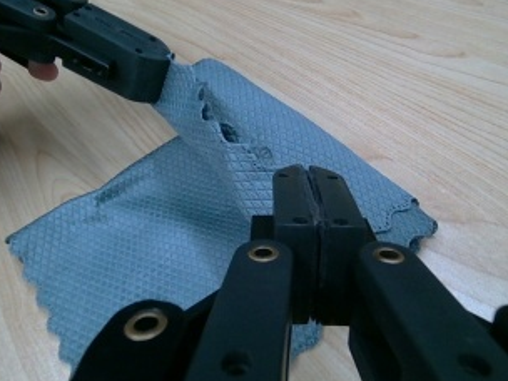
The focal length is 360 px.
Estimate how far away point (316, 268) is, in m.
0.077
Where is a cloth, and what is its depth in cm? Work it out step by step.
Pixel: (139, 241)
Opposite edges: (15, 253), (335, 140)
Apparent span = √((335 - 15)² + (253 - 140)²) = 339 px
True span ≈ 15.6 cm
Depth = focal length · true span / apparent span = 360 · 15.6 / 339 = 16.6 cm
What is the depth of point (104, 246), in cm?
16.7
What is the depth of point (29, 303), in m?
0.157
